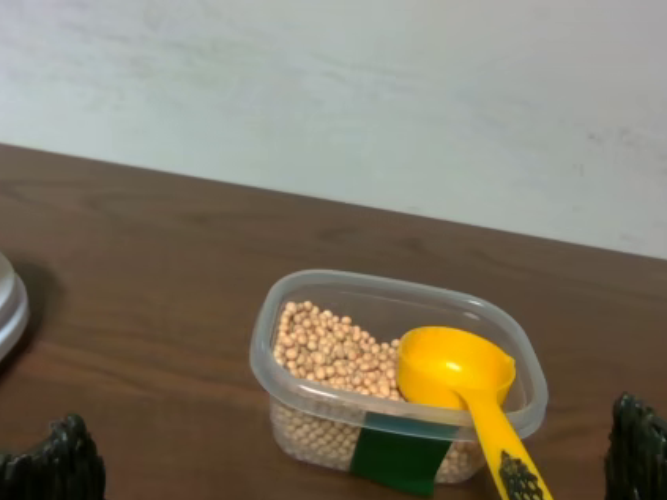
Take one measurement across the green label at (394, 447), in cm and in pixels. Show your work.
True size ≈ 4.5 cm
Endpoints: (360, 436), (441, 463)
Size in pixels = √((441 - 360)² + (463 - 436)²) = 85 px
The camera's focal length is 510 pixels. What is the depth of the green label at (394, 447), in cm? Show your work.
Distance = focal length × true size / size in pixels = 510 × 4.5 / 85 = 27.0 cm
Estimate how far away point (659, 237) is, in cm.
64.8
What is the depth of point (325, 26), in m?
0.53
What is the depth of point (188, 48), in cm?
53.5
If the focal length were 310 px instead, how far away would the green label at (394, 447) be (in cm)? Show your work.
Distance = focal length × true size / size in pixels = 310 × 4.5 / 85 = 16.4 cm
